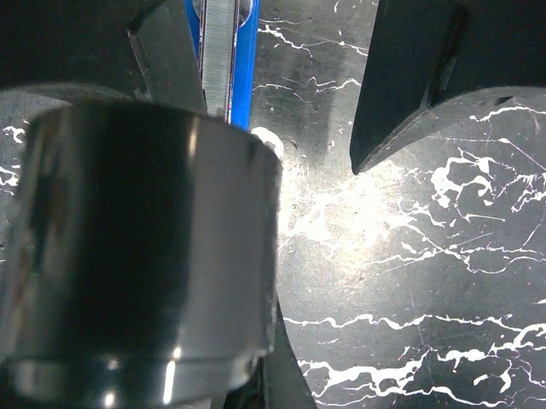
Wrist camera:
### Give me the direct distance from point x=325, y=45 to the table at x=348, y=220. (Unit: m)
0.098 m

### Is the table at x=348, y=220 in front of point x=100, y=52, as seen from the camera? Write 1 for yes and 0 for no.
0

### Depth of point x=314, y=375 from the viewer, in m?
0.207 m

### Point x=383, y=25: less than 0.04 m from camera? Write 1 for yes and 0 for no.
0

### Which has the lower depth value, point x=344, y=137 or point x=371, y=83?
point x=371, y=83

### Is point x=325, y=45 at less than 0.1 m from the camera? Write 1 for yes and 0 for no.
0

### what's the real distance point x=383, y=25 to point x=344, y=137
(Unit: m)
0.085 m

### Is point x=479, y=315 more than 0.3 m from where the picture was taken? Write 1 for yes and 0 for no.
0

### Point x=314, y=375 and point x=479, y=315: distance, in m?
0.116 m

